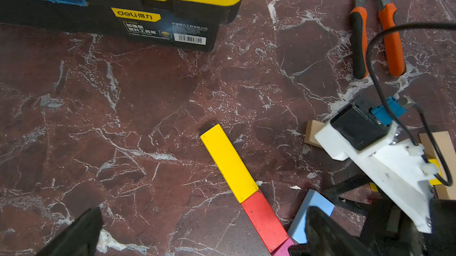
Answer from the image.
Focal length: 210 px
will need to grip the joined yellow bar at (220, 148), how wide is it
2.9 centimeters

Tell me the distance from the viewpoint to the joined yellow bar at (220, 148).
26.7 centimeters

